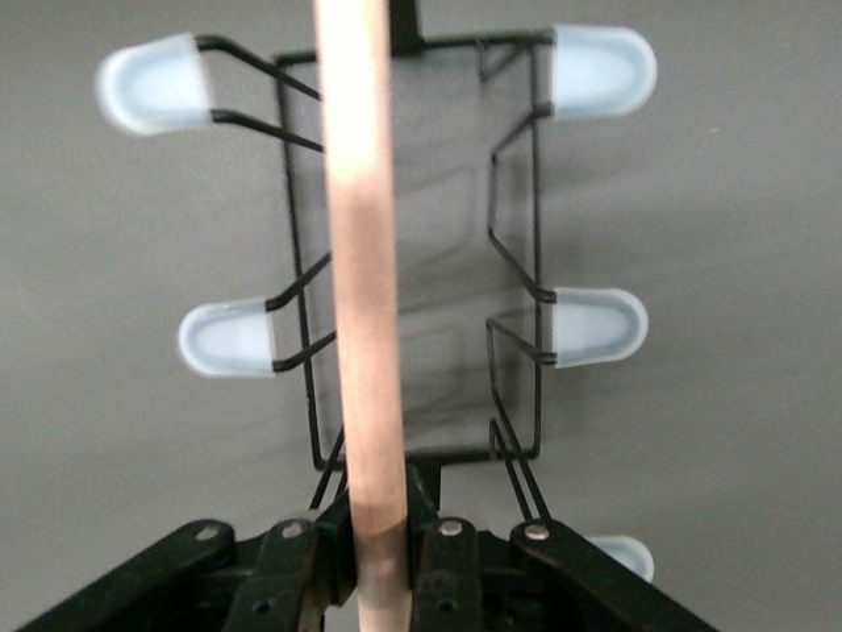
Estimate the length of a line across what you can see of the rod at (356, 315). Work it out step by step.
Actual span ≈ 1.3 cm
Opposite edges: (335, 317), (396, 313)
Apparent span = sqrt((396 - 335)^2 + (317 - 313)^2) = 61 px
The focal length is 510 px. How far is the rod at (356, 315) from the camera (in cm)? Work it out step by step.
Distance from the camera = focal length * actual span / apparent span = 510 * 1.3 / 61 = 10.9 cm
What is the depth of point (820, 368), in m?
0.291
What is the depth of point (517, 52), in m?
0.252
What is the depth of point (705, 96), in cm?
25.6
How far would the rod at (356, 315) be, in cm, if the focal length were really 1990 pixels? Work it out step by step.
Distance from the camera = focal length * actual span / apparent span = 1990 * 1.3 / 61 = 42.4 cm
